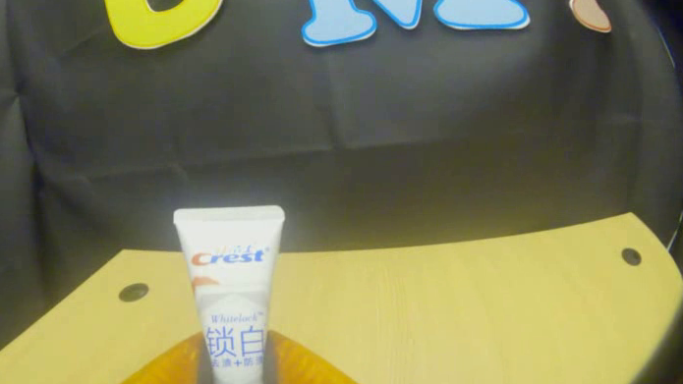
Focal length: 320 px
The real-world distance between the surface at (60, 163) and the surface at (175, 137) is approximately 15.3 inches.
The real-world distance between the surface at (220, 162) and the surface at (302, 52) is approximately 10.3 inches.
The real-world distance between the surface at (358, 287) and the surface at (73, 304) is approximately 18.7 inches.
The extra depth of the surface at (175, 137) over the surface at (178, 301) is 5.0 inches.
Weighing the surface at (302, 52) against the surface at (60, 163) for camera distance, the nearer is the surface at (302, 52).
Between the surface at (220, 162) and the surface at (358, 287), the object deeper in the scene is the surface at (220, 162).
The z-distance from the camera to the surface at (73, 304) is 14.0 inches.
